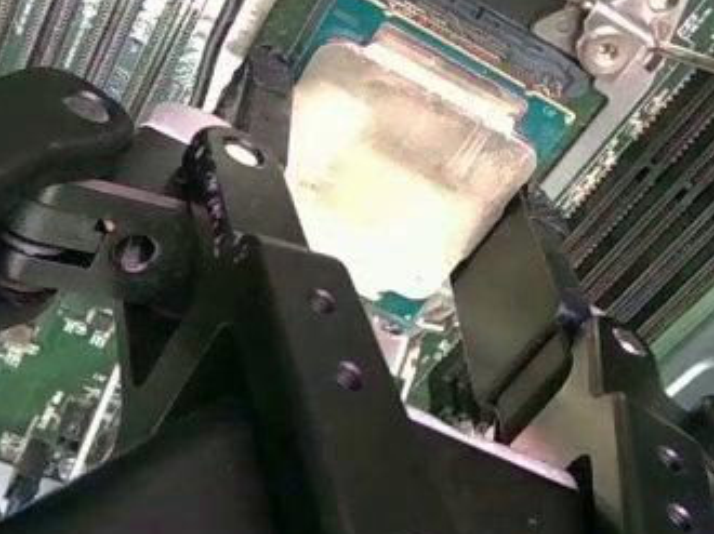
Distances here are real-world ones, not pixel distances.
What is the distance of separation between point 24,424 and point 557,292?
0.510 ft

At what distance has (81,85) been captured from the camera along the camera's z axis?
10.5cm

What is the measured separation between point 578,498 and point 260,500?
0.039m

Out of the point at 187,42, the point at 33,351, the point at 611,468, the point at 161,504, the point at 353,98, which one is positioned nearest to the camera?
the point at 161,504

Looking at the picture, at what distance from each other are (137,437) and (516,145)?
0.078 m

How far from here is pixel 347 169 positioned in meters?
0.143

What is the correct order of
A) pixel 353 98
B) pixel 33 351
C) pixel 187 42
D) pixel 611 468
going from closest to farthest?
pixel 611 468 → pixel 353 98 → pixel 187 42 → pixel 33 351

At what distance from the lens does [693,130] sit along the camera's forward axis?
6.70 inches

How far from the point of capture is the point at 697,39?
0.524ft

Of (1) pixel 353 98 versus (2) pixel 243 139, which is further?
(1) pixel 353 98

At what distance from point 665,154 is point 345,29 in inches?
2.94

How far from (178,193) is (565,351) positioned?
0.191 ft

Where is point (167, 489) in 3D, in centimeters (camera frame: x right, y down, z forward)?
(-1.5, 1.7, 6.7)

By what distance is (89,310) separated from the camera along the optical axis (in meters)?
0.201

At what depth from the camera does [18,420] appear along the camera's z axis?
22.4 cm

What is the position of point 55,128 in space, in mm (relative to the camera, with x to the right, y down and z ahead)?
(-34, -16, 95)

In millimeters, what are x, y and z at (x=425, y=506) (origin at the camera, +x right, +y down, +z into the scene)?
(5, 19, 70)

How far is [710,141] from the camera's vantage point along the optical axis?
172 millimetres

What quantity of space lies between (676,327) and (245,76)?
121 millimetres

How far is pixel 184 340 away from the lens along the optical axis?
98 mm

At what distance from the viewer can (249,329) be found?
84 millimetres

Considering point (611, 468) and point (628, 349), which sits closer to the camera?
point (611, 468)
